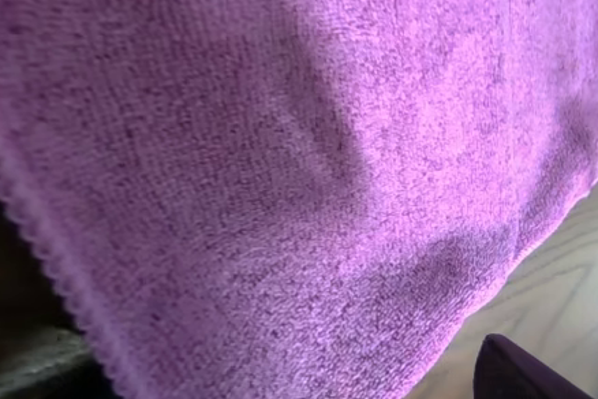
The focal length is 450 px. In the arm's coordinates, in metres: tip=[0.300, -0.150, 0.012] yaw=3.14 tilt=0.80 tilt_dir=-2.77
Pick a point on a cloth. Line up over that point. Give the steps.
Cloth: pixel (291, 156)
Spot straight below the gripper: (274, 329)
Error right in the image ~ 0.009 m
Error up in the image ~ 0.040 m
Image right, in the arm's axes = (cos(yaw), sin(yaw)) = (cos(3.14), sin(3.14)) = (-1.000, 0.002)
Image up, in the arm's axes = (-sin(yaw), cos(yaw)) = (-0.002, -1.000)
Move = error right * image right + error up * image up = 0.009 * (-1.000, 0.002) + 0.040 * (-0.002, -1.000) = (-0.009, -0.040) m
Goal = tip + move = (0.300, -0.150) + (-0.009, -0.040) = (0.291, -0.190) m
Length of the move = sqrt((-0.009)**2 + (-0.040)**2) = 0.041 m
Lined up before the move (within 0.02 m)? 0.041 >= 0.02, so no
